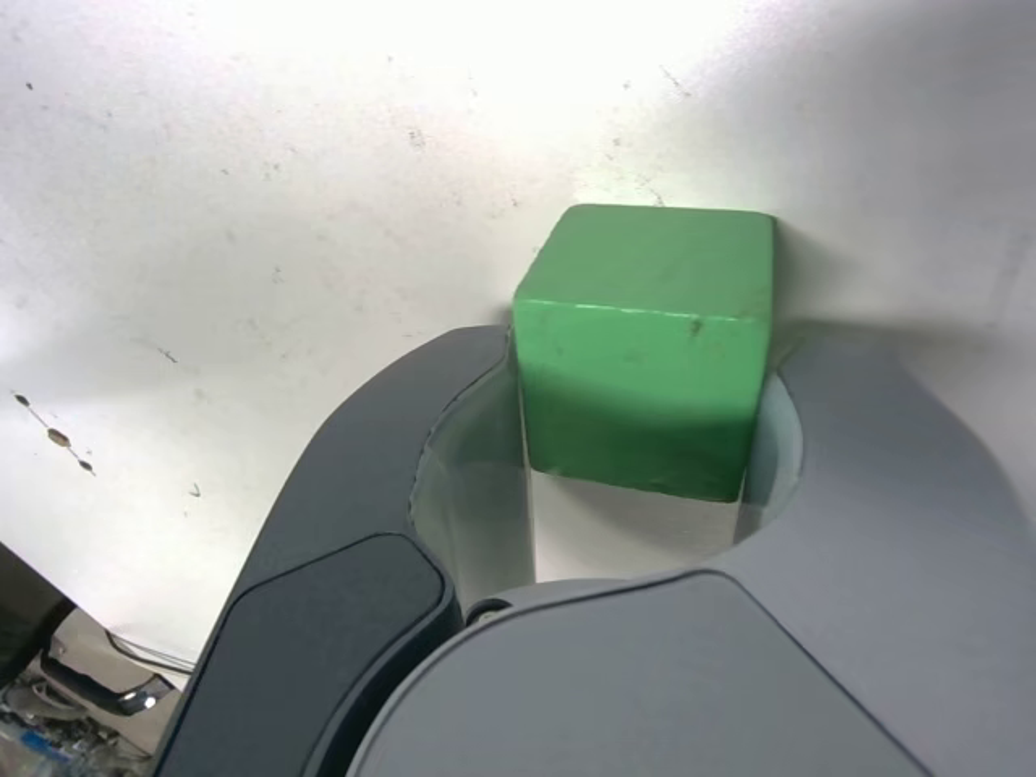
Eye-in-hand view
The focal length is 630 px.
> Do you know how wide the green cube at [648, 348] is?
4.0 centimetres
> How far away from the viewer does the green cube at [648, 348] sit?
9.7 centimetres from the camera.
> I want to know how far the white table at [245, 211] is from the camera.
Close to 15.9 centimetres.
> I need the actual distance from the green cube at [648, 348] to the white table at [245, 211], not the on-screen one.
approx 11.4 centimetres
